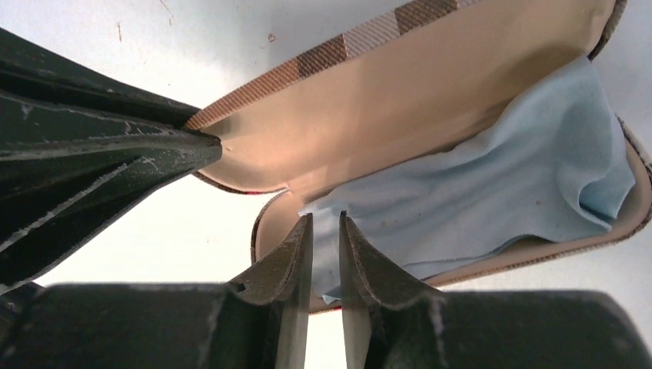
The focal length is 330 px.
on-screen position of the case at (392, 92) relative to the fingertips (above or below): above
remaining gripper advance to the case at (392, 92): 2 cm
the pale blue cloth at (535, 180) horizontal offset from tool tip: right by 8 cm
